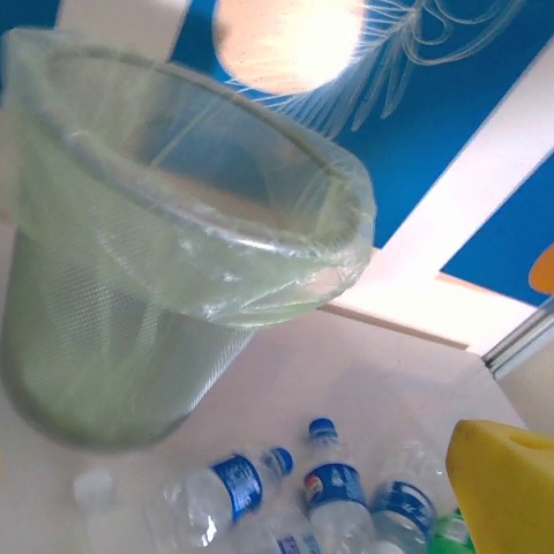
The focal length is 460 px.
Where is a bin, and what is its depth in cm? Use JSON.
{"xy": [110, 336], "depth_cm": 31.8}
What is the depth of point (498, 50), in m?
0.543
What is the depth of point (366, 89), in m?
0.562
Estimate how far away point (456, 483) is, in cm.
9.2
